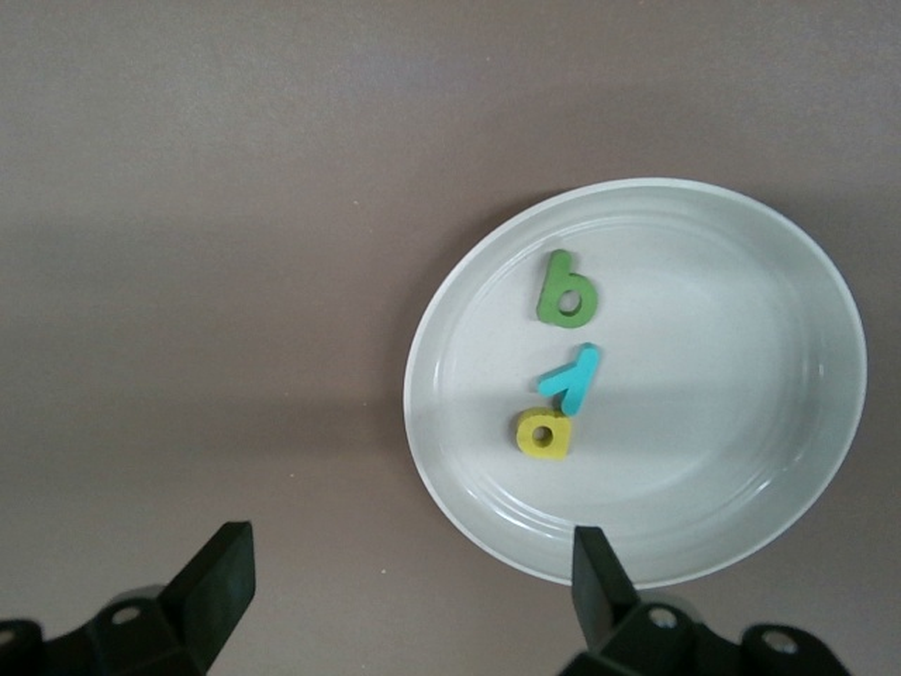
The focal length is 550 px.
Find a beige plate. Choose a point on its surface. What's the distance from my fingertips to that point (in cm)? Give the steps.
Where the fingertips would meet: at (418, 538), depth: about 16.4 cm
Beige plate: at (438, 424), depth: about 26.0 cm
Ahead = object depth - fingertip depth = 26.0 - 16.4 = 9.6 cm
Right of the fingertips: about 0.3 cm
Down from the fingertips: about -2.0 cm
Distance = sqrt(ahead^2 + right^2 + down^2) = sqrt(9.6^2 + 0.3^2 + (-2.0)^2) = 9.8 cm
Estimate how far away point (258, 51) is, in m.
0.226
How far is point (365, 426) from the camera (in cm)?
28.0
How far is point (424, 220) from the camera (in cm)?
24.3
